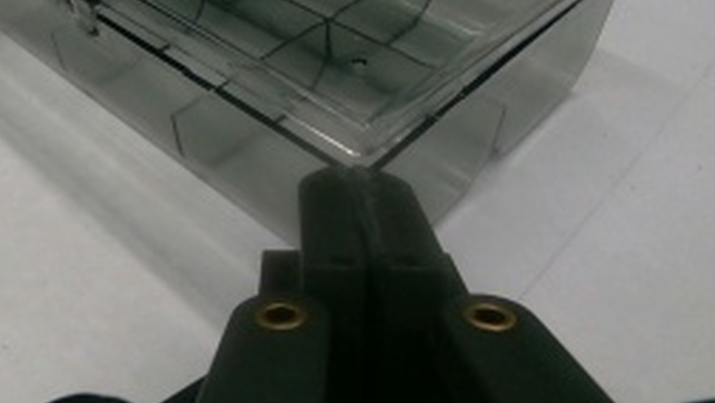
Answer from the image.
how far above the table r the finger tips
about 4.0 cm
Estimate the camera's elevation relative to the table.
about 12.7 cm
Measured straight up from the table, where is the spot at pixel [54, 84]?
about 0.0 cm
